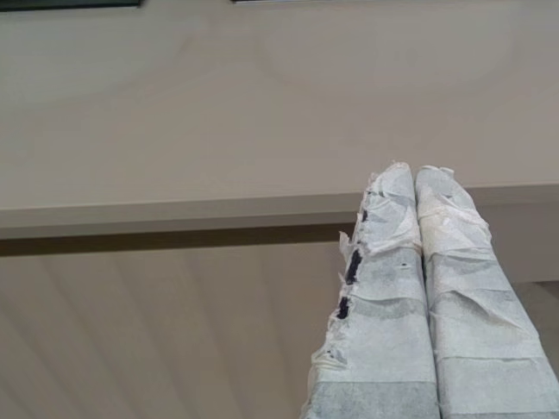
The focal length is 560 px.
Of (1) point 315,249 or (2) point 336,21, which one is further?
(2) point 336,21

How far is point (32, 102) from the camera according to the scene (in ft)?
1.437

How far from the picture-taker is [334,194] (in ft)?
1.055

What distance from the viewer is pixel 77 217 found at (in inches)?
13.76

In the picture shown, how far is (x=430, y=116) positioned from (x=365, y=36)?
126 mm

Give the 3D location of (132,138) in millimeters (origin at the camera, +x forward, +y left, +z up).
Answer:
(386, 93, 46)

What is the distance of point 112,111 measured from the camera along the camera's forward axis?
1.362 feet

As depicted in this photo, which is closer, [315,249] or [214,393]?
[315,249]

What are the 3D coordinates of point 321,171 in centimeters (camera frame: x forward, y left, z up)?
(33.8, -2.6, 2.3)

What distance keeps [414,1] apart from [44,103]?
318mm

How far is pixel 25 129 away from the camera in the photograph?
0.412m

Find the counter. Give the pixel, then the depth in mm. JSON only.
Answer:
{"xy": [245, 118], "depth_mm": 390}

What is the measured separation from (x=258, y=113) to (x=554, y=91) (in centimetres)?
20.9

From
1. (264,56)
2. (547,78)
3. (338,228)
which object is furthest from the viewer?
(264,56)

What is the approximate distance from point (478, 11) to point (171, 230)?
32.7 cm

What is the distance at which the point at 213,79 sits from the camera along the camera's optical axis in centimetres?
43.4

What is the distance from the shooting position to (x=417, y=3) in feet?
1.645

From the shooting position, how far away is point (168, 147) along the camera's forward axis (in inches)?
14.75
